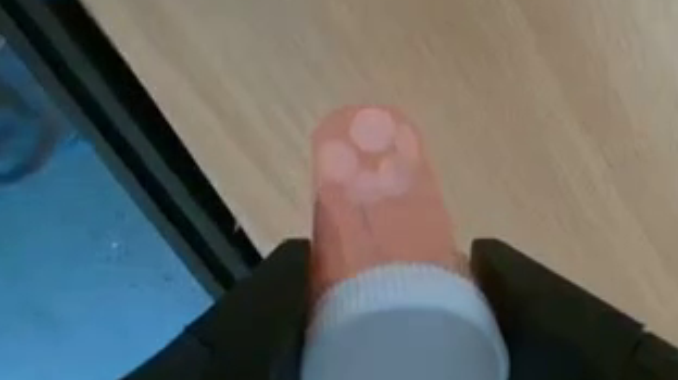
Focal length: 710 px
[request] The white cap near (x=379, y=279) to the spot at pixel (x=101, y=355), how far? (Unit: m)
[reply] 1.372m
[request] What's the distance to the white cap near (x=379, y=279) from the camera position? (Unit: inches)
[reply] 3.2in
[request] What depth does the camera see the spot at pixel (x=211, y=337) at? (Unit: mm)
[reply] 72mm
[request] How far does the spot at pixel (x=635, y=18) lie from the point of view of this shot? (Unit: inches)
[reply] 6.0in
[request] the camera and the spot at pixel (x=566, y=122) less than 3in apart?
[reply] no
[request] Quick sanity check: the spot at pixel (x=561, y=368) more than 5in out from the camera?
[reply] no
